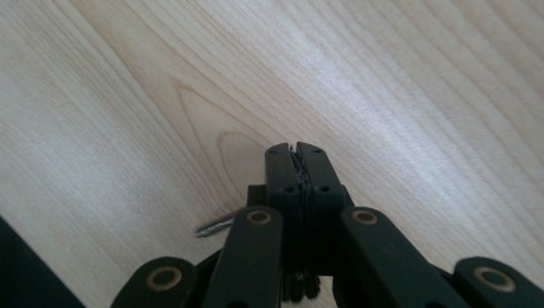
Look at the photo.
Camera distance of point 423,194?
Approximately 13.2 cm.
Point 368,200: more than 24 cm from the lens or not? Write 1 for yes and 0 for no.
0
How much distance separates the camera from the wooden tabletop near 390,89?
Approximately 13.0 cm.
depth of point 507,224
Approximately 13.2 cm.
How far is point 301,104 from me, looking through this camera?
Approximately 13.1 cm.
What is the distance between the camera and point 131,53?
Approximately 13.1 cm.
